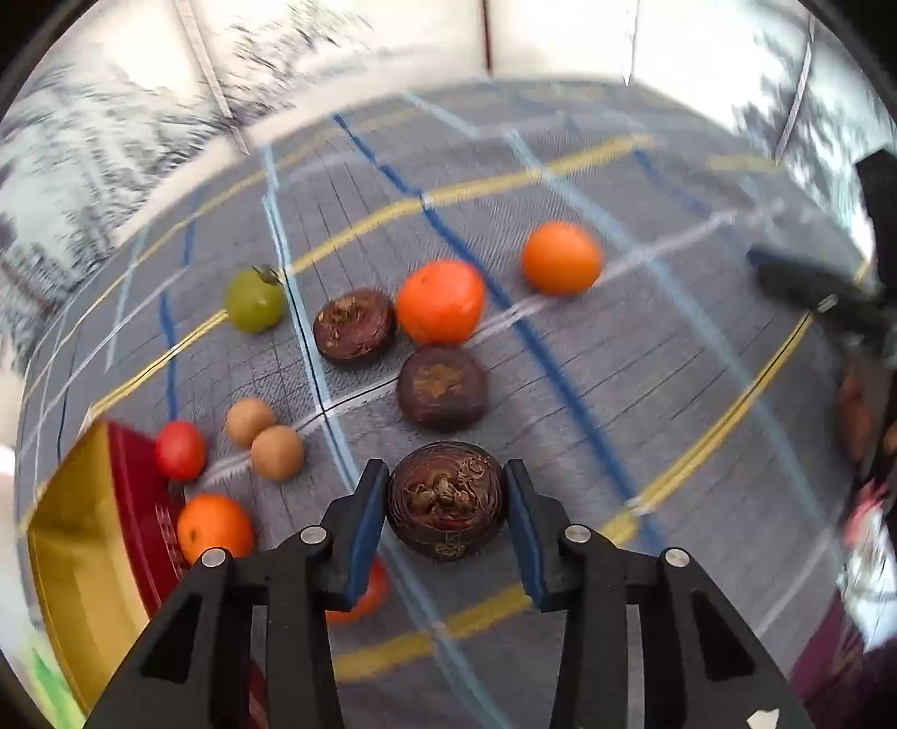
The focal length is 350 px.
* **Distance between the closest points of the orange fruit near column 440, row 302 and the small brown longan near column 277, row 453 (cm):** 6.3 centimeters
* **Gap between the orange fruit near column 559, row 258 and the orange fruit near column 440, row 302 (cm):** 3.0 centimeters
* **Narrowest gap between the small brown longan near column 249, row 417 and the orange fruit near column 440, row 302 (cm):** 7.0 centimeters
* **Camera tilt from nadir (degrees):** 30°
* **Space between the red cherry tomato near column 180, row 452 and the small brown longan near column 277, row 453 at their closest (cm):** 3.8 centimeters
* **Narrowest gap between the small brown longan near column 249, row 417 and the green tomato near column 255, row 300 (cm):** 4.5 centimeters
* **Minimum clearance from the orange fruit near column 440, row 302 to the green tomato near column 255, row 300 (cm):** 7.1 centimeters
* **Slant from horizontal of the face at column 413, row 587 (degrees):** 0°
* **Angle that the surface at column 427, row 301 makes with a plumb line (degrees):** 73°
